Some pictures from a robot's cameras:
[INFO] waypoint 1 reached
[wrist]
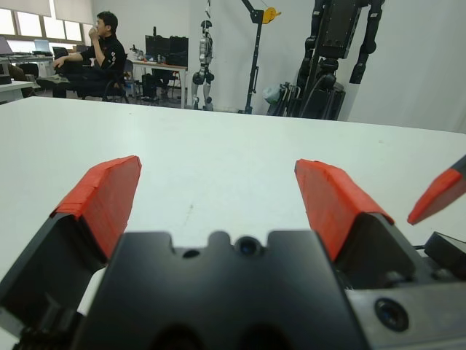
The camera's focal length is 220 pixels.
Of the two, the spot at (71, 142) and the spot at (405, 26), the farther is the spot at (405, 26).
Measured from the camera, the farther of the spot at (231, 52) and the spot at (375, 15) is the spot at (231, 52).
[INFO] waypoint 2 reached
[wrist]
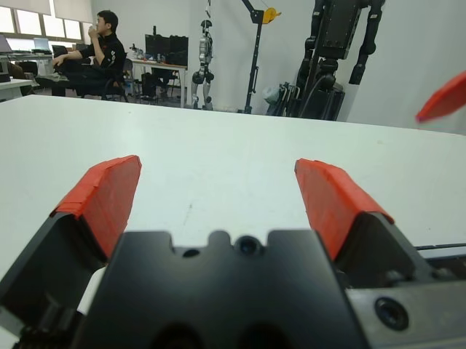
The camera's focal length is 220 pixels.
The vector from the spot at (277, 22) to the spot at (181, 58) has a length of 1.27 m.
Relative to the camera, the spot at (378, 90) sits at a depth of 2.33 m.
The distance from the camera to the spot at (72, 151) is 0.32 m.
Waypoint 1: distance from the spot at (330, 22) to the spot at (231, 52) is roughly 1.31 m
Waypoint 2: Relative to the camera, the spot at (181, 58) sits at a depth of 2.94 m.
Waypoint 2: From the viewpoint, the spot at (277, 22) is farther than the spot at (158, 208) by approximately 2.19 m.
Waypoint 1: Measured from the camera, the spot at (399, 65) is 2.19 m away.
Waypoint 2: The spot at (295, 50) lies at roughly 2.49 m from the camera.
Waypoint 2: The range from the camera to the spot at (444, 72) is 2.12 m.
